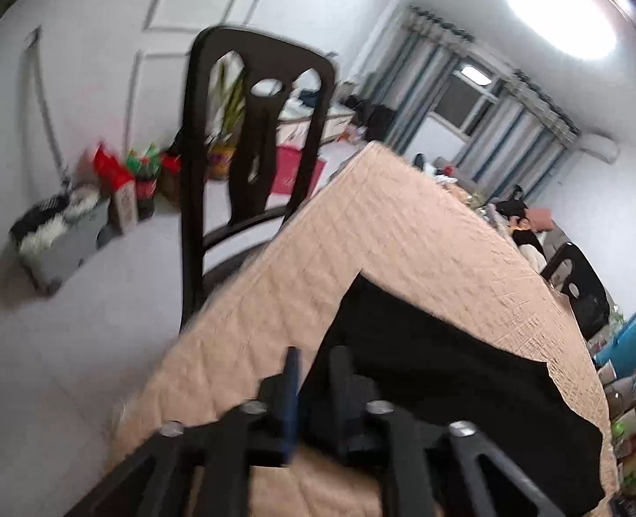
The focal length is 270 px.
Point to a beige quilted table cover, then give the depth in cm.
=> (x=383, y=244), 31.3 cm
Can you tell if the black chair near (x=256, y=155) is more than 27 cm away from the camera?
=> yes
